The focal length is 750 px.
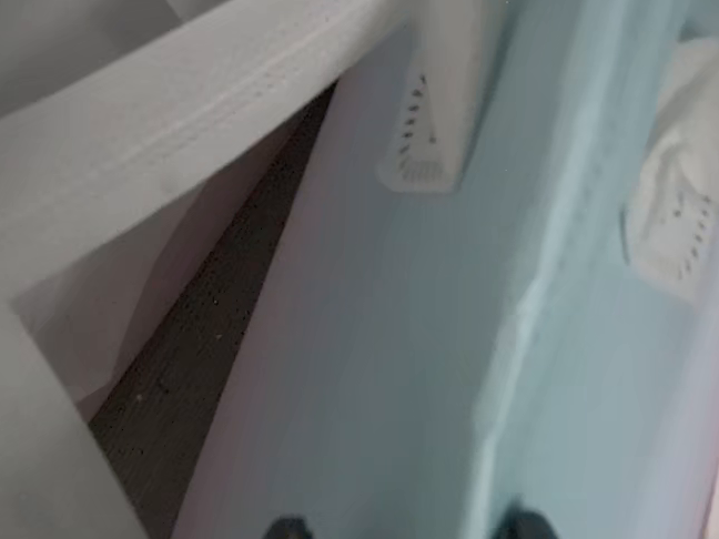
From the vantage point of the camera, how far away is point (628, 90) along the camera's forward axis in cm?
8.7

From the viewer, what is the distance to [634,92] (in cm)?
8.8

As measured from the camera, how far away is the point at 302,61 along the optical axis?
0.339 ft

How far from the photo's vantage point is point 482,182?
91 millimetres
